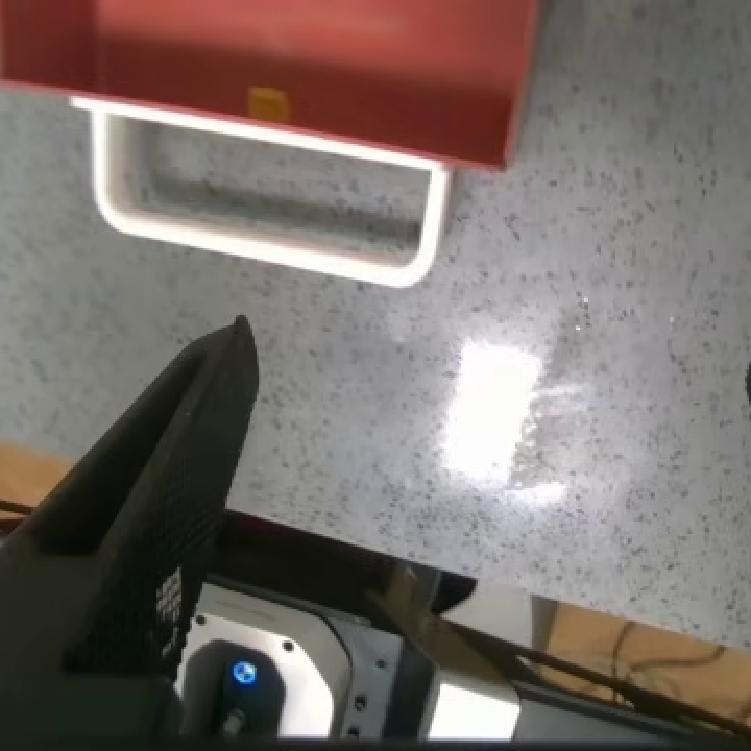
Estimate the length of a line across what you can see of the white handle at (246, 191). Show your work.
Real size ≈ 15.0 cm
Opposite edges: (91, 161), (444, 229)
Apparent size = √((444 - 91)² + (229 - 161)²) = 359 px
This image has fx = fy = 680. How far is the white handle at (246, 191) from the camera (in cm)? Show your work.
Depth = focal length · real size / apparent size = 680 · 15.0 / 359 = 28.4 cm
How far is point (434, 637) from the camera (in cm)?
44.2
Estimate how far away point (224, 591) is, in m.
0.443
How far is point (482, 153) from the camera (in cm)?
28.8
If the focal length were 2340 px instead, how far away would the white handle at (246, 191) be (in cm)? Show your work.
Depth = focal length · real size / apparent size = 2340 · 15.0 / 359 = 97.8 cm
